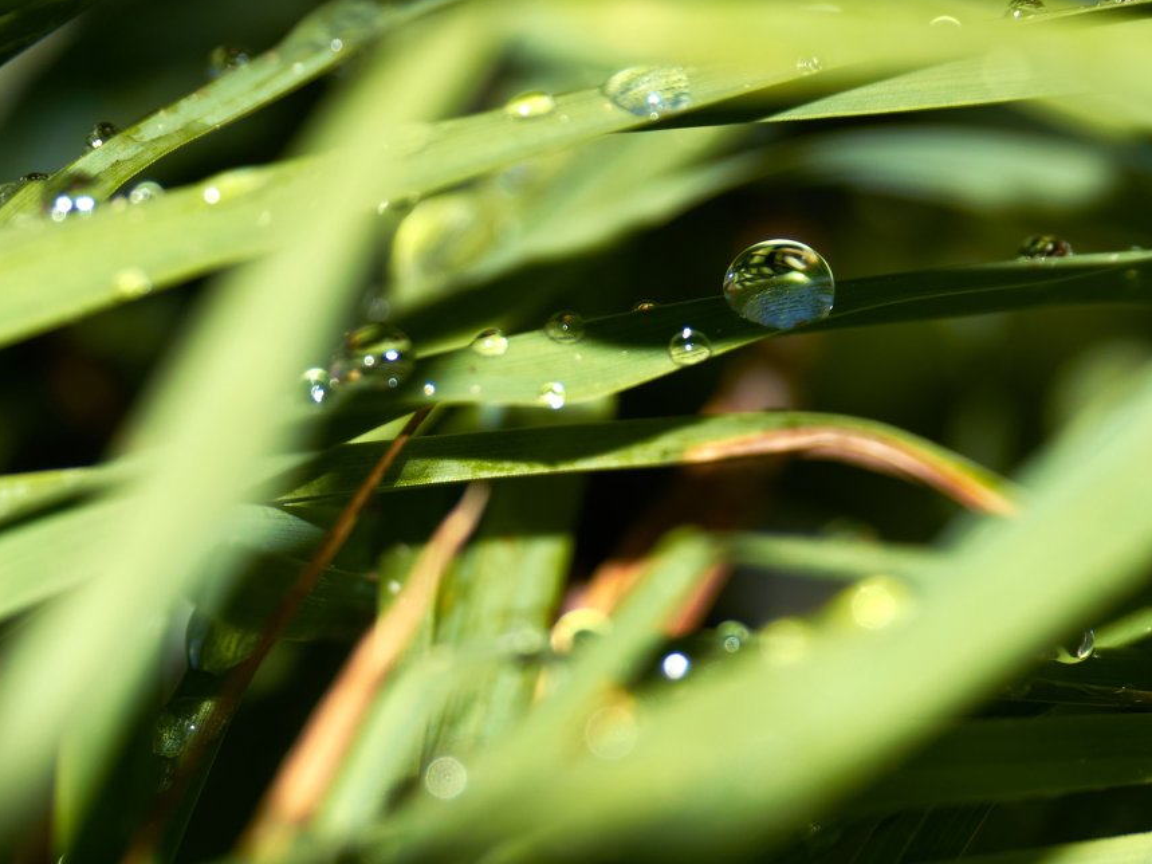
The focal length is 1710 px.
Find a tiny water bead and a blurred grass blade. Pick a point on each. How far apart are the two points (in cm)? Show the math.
Tiny water bead: at (779, 285), depth ≈ 6.2 cm
Blurred grass blade: at (656, 448), depth ≈ 6.2 cm
Difference in the image plane ≈ 0.7 cm
Depth difference = 6.2 - 6.2 = 0.0 cm
Total distance = √(difference in the image plane² + depth difference²) = √(0.7² + 0.0²) = 0.7 cm
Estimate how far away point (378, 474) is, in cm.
5.9
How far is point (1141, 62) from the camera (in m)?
0.044
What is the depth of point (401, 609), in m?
0.067
